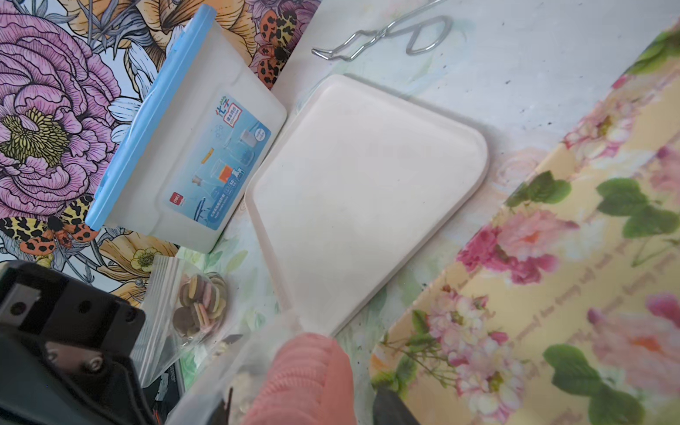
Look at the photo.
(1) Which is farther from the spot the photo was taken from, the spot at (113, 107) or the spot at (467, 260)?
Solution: spot at (113, 107)
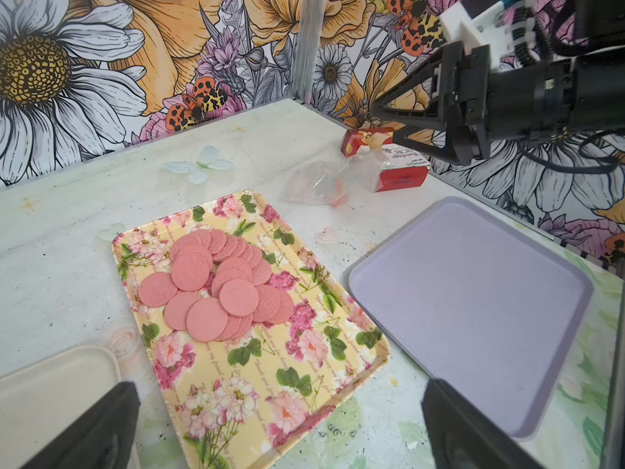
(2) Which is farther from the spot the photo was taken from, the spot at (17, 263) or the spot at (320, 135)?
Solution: spot at (320, 135)
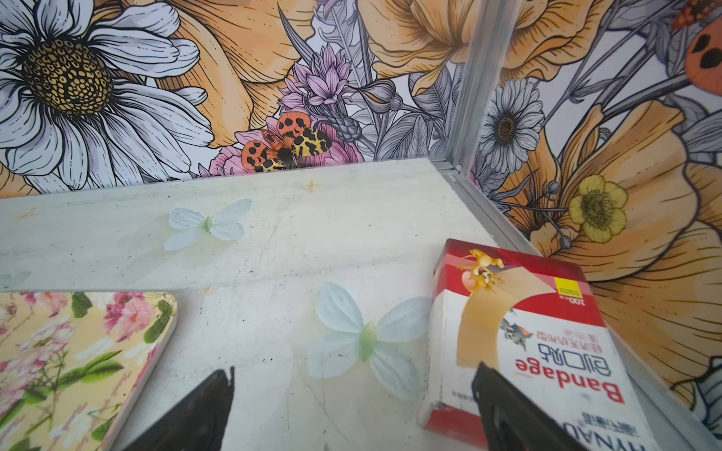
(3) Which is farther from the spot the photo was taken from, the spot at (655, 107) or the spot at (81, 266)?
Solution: spot at (81, 266)
